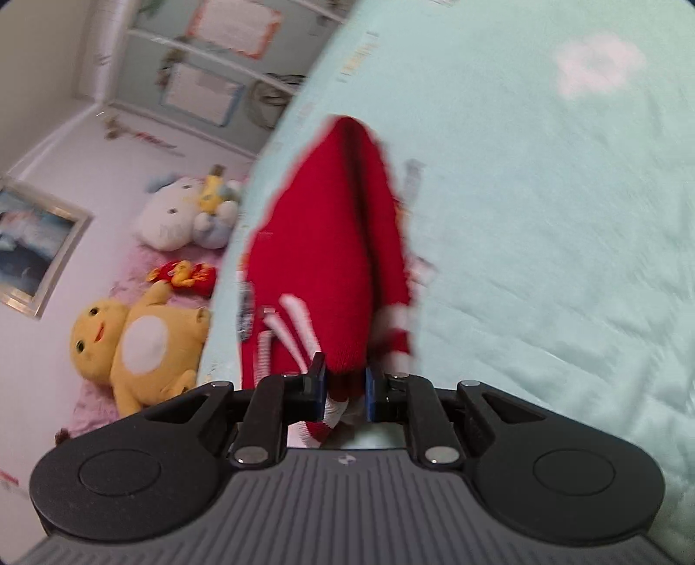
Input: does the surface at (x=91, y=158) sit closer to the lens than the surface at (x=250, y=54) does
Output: Yep
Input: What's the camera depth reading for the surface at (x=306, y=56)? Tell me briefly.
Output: Around 196 centimetres.
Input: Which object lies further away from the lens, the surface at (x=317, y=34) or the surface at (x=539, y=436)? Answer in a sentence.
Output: My answer is the surface at (x=317, y=34).
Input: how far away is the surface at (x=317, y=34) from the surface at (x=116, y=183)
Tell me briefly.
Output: Somewhere around 175 centimetres.
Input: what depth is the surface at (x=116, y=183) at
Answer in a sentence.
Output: It's 171 centimetres away.
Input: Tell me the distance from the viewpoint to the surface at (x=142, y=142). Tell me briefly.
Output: Approximately 198 centimetres.
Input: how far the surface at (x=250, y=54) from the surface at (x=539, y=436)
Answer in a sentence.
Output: The distance is about 268 centimetres.
